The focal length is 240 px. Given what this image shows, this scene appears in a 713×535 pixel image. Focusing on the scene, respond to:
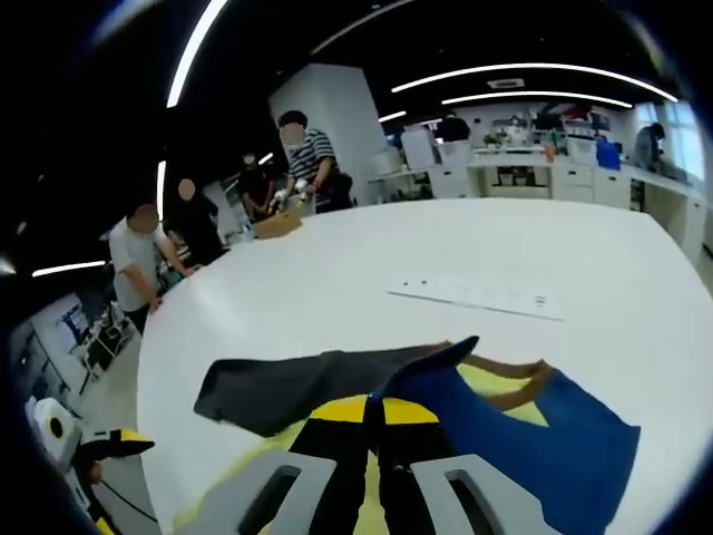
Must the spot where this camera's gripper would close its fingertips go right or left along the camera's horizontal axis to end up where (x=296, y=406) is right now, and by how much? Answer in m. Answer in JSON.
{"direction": "left", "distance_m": 0.097}

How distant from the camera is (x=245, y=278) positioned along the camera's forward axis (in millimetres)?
746

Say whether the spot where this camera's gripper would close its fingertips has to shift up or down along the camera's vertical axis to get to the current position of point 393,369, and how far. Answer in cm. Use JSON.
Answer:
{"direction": "down", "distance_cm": 4.3}

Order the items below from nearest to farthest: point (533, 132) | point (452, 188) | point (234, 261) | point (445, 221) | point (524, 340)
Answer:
point (524, 340), point (445, 221), point (234, 261), point (452, 188), point (533, 132)

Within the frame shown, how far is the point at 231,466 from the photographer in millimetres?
186

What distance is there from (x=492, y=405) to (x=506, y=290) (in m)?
0.200

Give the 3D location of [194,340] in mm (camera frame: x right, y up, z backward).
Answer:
(-444, -137, -476)

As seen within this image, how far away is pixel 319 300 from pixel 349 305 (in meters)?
0.082

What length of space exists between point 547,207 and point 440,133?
145.05 inches

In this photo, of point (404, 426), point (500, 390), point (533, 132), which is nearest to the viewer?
point (404, 426)

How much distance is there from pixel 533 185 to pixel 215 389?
4962 millimetres

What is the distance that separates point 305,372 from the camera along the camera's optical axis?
0.299 m

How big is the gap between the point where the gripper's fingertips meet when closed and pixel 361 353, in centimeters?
18.3

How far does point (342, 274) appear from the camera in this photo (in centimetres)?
53.6

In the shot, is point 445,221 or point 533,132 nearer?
point 445,221

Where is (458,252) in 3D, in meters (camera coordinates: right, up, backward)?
(0.190, 0.072, -0.468)

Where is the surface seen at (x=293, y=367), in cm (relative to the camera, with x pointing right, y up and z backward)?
(-10.6, -11.5, -31.4)

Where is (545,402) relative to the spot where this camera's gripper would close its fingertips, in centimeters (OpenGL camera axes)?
(15.9, -5.6, -3.2)

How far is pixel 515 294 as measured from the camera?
1.007ft

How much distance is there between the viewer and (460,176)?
1870mm

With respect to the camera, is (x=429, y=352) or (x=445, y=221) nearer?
(x=429, y=352)

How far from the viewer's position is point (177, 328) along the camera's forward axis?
1.906 ft

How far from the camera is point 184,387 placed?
328 mm

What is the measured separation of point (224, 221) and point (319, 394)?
18.818 ft

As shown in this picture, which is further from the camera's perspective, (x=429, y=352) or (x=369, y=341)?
(x=369, y=341)

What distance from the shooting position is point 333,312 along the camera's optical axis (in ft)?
1.357

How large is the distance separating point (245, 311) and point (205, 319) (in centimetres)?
17.6
